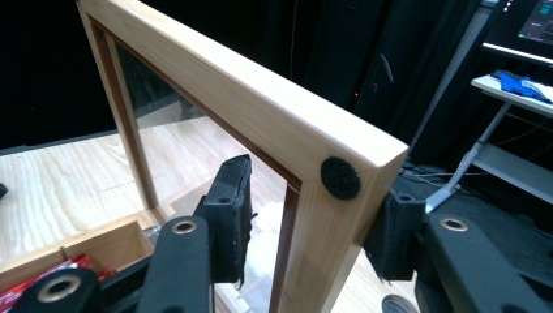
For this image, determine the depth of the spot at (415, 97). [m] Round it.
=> 1.97 meters.
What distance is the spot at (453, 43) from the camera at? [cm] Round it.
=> 172 centimeters.
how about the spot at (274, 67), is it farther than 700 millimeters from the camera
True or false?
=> True.
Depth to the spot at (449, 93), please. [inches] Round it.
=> 70 inches.
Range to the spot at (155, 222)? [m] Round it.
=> 0.31 meters.
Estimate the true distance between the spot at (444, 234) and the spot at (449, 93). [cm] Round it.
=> 206 centimeters.
